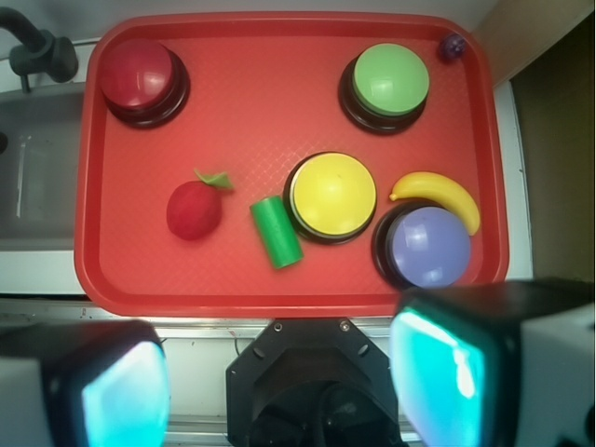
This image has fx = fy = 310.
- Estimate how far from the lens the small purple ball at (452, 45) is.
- approx. 0.289 m
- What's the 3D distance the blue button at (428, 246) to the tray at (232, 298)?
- approx. 0.175 m
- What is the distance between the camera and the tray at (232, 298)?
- approx. 0.277 m
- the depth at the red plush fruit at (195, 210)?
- approx. 0.256 m
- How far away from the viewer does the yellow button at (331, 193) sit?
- approx. 0.257 m
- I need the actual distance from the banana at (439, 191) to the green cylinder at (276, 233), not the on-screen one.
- approx. 0.153 m
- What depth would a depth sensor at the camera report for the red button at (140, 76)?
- approx. 0.268 m
